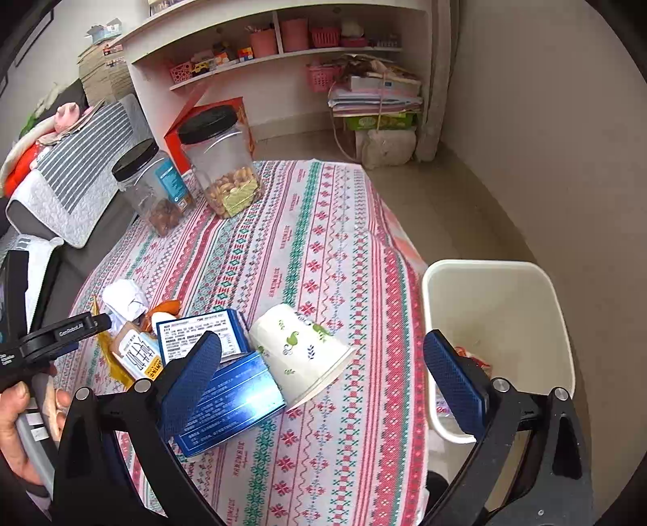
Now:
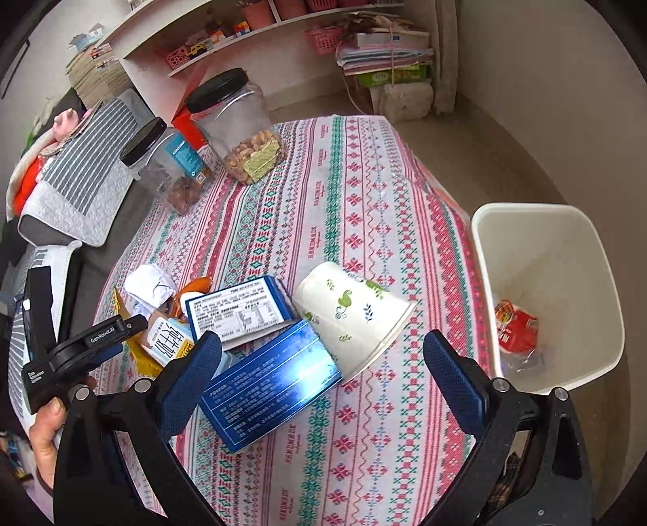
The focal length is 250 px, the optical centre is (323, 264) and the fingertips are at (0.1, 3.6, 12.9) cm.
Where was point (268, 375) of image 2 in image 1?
[221, 395]
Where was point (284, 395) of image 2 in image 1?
[234, 413]
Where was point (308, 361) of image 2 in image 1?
[257, 388]
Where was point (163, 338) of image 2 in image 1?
[134, 350]
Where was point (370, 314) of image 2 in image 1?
[312, 354]
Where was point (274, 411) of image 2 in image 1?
[224, 426]
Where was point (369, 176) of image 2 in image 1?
[334, 226]
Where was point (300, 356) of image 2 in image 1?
[250, 382]
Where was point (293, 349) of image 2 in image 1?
[245, 375]
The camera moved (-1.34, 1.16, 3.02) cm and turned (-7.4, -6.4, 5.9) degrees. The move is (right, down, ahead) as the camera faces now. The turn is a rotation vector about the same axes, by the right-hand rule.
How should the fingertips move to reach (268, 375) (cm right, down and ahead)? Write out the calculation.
In image 1: (221, 395)
Lens distortion: too large to triangulate
Depth by eye ≈ 16.5 cm
Right of the camera ≈ -4.0 cm
Down from the camera ≈ 8.1 cm
From the fingertips = (right, down, depth) - fingertips = (-4.0, 8.1, 16.5) - (0.1, 3.6, 12.9) = (-4.1, 4.5, 3.6) cm
Between the fingers? no
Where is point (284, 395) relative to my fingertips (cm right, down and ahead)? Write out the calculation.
In image 1: (234, 413)
Lens distortion: too large to triangulate
Depth by eye ≈ 15.9 cm
Right of the camera ≈ -2.8 cm
Down from the camera ≈ 9.3 cm
From the fingertips = (right, down, depth) - fingertips = (-2.8, 9.3, 15.9) - (0.1, 3.6, 12.9) = (-2.9, 5.7, 3.0) cm
Between the fingers? no
